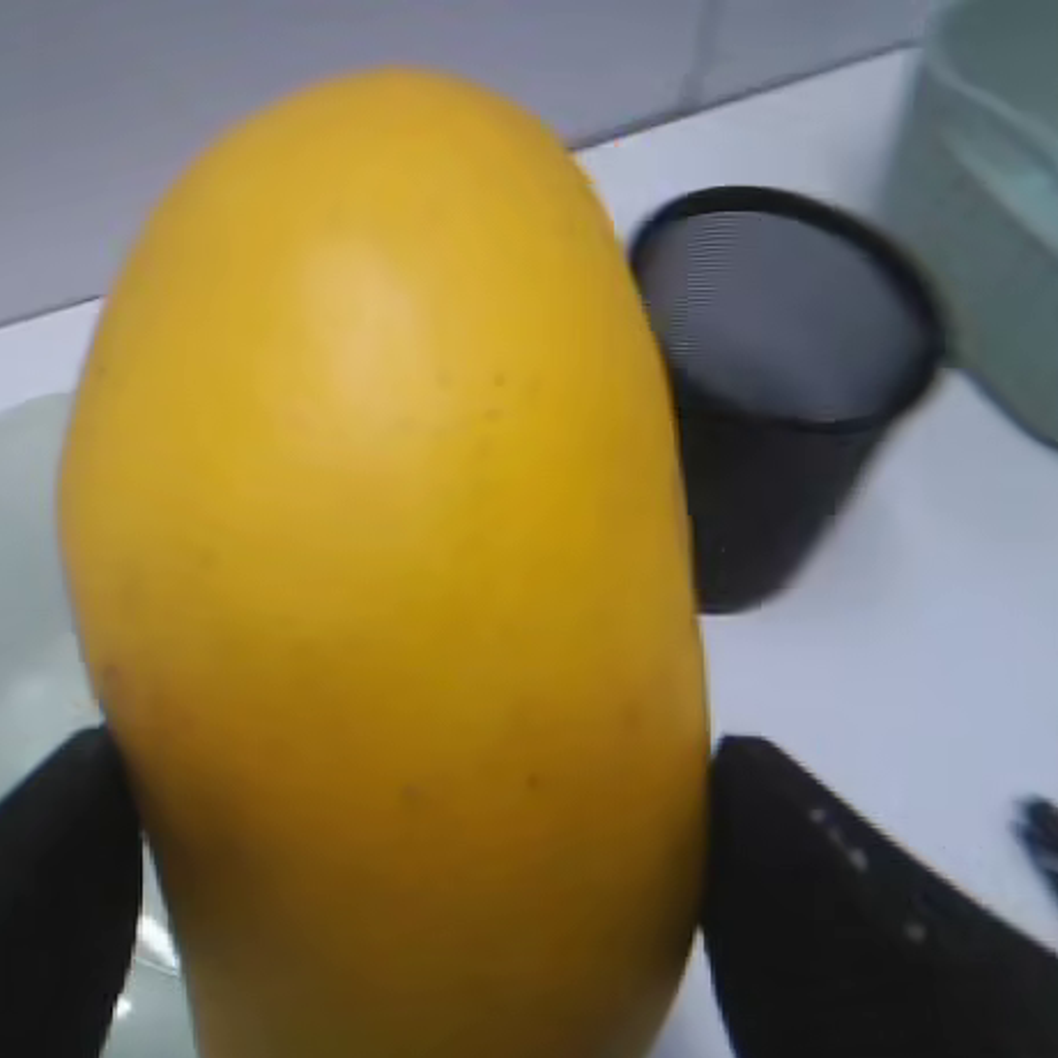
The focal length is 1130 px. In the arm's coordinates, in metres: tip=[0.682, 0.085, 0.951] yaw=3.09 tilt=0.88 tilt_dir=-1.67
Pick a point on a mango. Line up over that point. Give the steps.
Mango: at (373, 415)
Going straight down, the gripper lands at: (419, 845)
Gap right in the picture ~ -0.007 m
Gap up in the picture ~ 0.020 m
Picture right, in the arm's axes = (cos(yaw), sin(yaw)) = (cos(3.09), sin(3.09)) = (-0.999, 0.052)
Picture up, in the arm's axes = (-sin(yaw), cos(yaw)) = (-0.052, -0.999)
Move = gap right * picture right + gap up * picture up = -0.007 * (-0.999, 0.052) + 0.020 * (-0.052, -0.999) = (0.006, -0.020) m
New position = tip + move = (0.682, 0.085) + (0.006, -0.020) = (0.688, 0.065) m
Length of the move = sqrt(0.006**2 + (-0.020)**2) = 0.021 m
Already lined up (within 0.02 m)? 0.021 >= 0.02, so no
